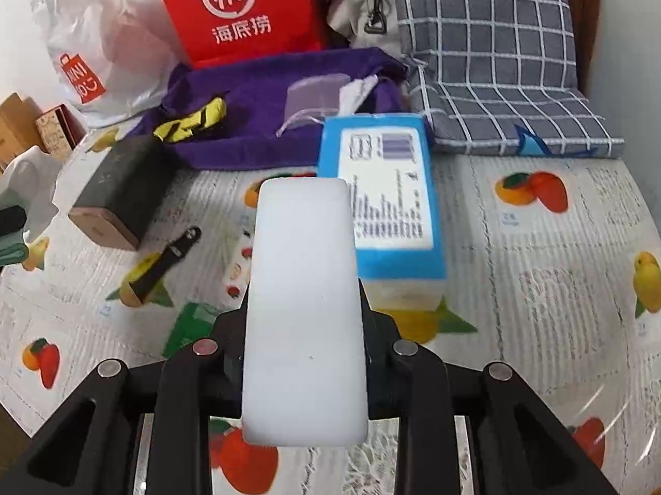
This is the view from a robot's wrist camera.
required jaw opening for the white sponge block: 3.1cm.
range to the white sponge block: 6.7cm.
